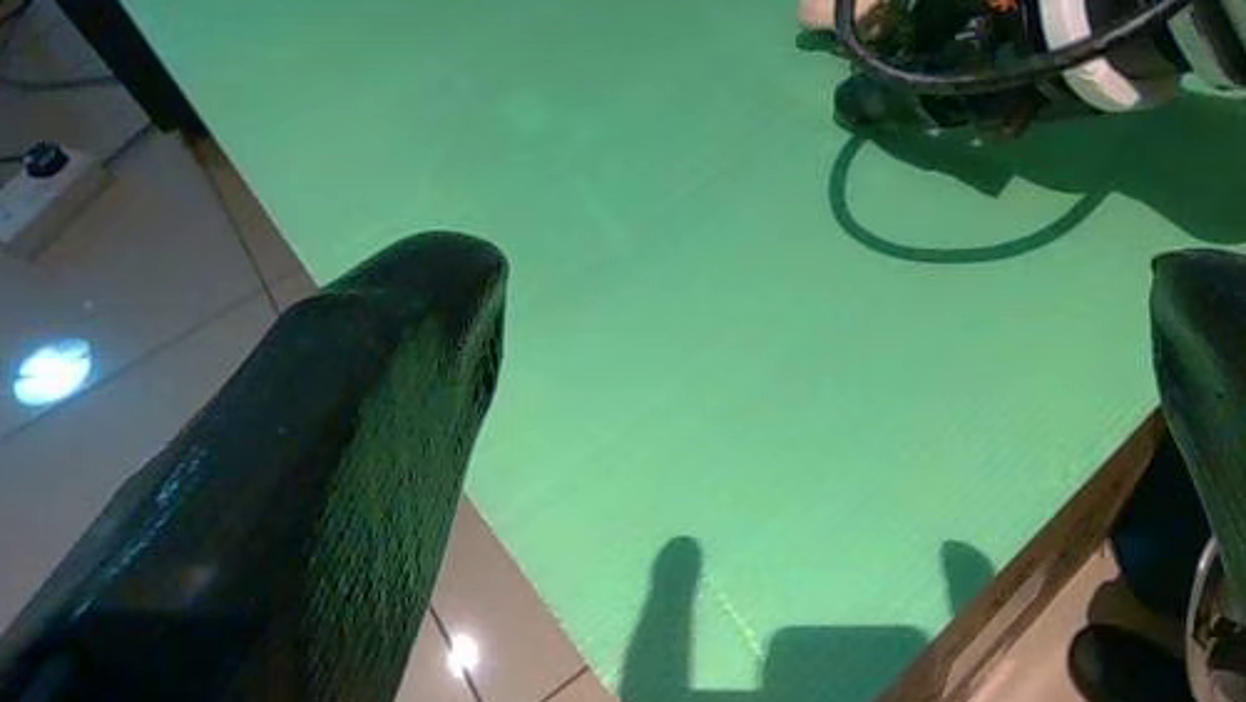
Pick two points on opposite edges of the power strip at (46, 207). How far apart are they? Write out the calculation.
Actual span ≈ 7.4 cm
Edge pixels: (15, 178), (66, 225)
Span in pixels = sqrt((66 - 15)^2 + (225 - 178)^2) = 69 px
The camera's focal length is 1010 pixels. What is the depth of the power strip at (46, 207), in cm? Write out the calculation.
Depth = focal length * actual span / span in pixels = 1010 * 7.4 / 69 = 108.3 cm
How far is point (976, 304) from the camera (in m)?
0.337
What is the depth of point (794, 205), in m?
0.367
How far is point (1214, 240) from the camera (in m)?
0.348
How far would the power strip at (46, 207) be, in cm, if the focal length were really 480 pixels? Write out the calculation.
Depth = focal length * actual span / span in pixels = 480 * 7.4 / 69 = 51.5 cm
